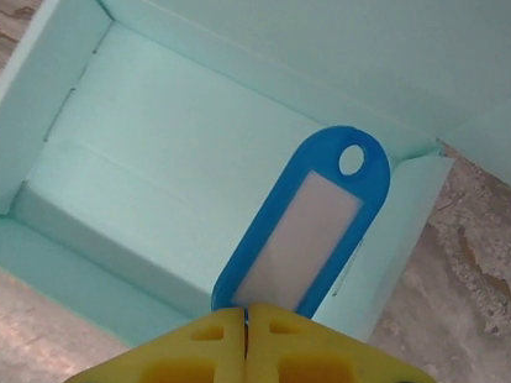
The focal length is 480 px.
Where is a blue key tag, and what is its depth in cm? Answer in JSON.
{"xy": [316, 215], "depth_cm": 9.4}
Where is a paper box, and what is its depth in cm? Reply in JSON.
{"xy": [222, 54], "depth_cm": 18.7}
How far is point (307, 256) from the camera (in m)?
0.095
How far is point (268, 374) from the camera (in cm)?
6.6
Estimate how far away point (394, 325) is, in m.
0.197
